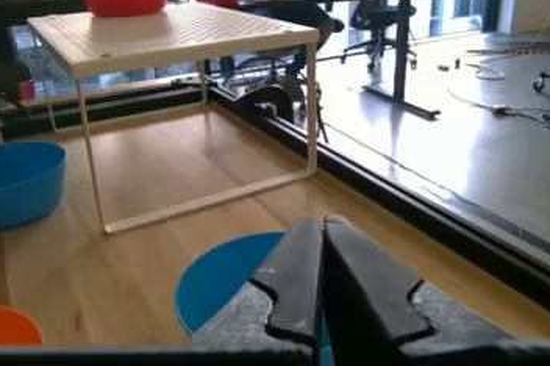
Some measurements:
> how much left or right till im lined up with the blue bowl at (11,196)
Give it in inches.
9.5 in left
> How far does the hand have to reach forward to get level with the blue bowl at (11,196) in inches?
12.0 in
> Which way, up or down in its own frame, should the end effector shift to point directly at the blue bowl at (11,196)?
down
